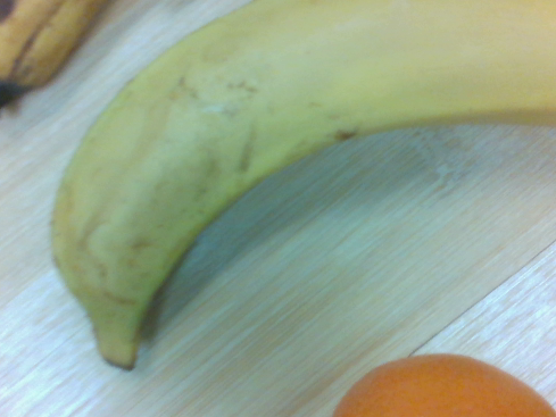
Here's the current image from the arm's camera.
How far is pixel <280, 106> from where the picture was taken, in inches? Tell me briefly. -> Around 6.1 in.
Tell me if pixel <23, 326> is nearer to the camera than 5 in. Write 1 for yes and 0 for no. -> 0
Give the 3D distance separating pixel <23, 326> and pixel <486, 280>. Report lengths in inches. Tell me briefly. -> Around 5.5 in, point to point.
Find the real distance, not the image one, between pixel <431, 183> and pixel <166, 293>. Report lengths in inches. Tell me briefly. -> Approximately 3.4 in.
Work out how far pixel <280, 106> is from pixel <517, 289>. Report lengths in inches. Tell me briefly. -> About 4.2 in apart.
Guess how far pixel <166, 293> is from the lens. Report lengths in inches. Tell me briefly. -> It's about 8.1 in away.
